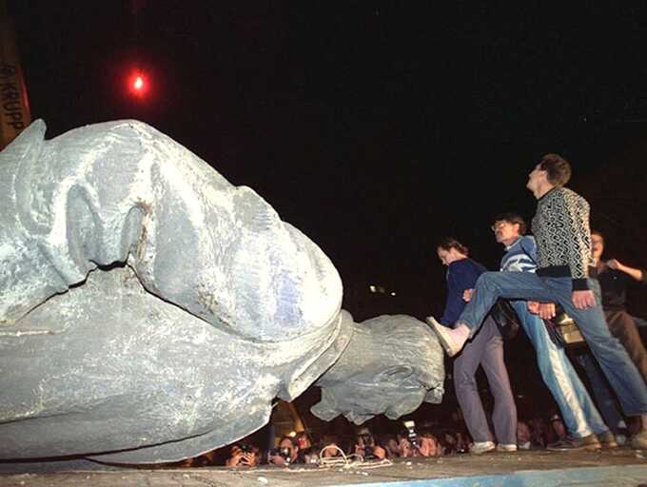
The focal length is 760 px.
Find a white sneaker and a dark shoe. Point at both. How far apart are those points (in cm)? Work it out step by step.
White sneaker: pixel (444, 337), depth ≈ 401.6 cm
Dark shoe: pixel (576, 444), depth ≈ 500.3 cm
Offset in the image plane ≈ 131.9 cm
Depth offset = 500.3 − 401.6 = 98.7 cm
Total distance = √(offset in the image plane² + depth offset²) = √(131.9² + 98.7²) = 164.7 cm
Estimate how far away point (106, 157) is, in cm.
285.2
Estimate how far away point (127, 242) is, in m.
2.91
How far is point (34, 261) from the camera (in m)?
2.84
